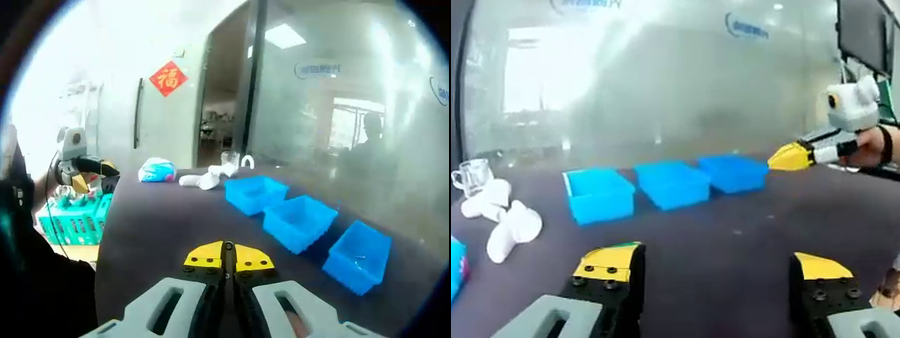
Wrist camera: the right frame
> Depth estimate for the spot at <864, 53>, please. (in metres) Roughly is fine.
Looks like 0.66m.
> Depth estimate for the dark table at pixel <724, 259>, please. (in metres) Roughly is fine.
Looks like 0.29m.
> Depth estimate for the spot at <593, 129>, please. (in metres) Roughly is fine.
Looks like 0.70m.
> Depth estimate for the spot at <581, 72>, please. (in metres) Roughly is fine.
Looks like 0.64m.
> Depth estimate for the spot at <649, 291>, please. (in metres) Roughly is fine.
Looks like 0.24m.
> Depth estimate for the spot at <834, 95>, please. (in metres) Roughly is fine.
Looks like 0.27m.
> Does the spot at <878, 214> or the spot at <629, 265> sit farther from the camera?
The spot at <878, 214> is deeper.
